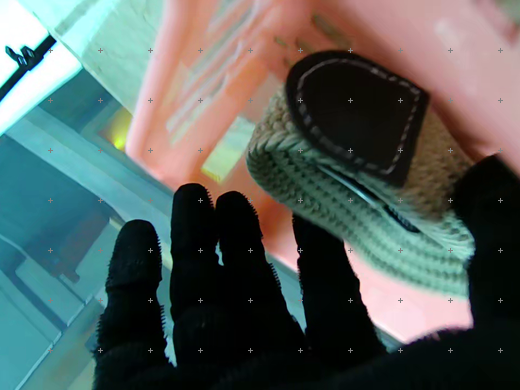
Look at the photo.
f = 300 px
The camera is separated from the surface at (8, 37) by 52 centimeters.
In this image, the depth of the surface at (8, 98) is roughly 55 centimeters.
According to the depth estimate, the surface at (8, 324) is 47 centimeters from the camera.
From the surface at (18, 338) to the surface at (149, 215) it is 26 centimeters.
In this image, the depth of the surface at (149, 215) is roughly 52 centimeters.
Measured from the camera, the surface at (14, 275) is 49 centimeters away.
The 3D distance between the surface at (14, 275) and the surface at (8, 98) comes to 32 centimeters.
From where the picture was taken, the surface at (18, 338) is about 46 centimeters away.
